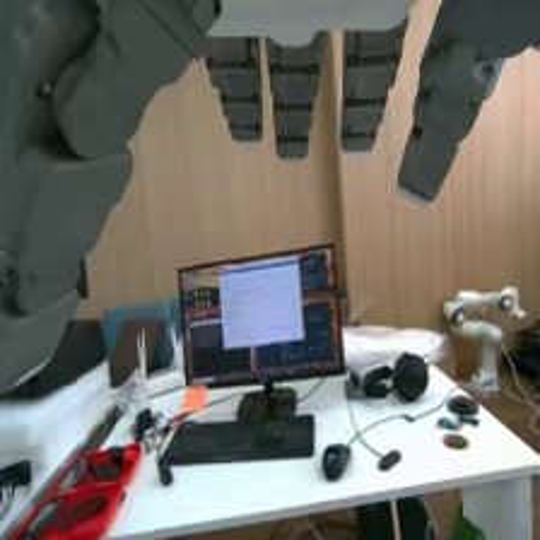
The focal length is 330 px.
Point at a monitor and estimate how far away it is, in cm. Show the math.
Pixel: (261, 317)
Edge pixels: (181, 324), (337, 311)
Size in pixels = sqrt((337 - 181)^2 + (324 - 311)^2) = 157 px
Physical size: about 52.7 cm
Depth = focal length * physical size / size in pixels = 330 * 52.7 / 157 = 110.8 cm
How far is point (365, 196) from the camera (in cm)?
252.1
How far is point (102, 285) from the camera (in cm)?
266.2
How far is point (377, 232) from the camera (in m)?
2.538
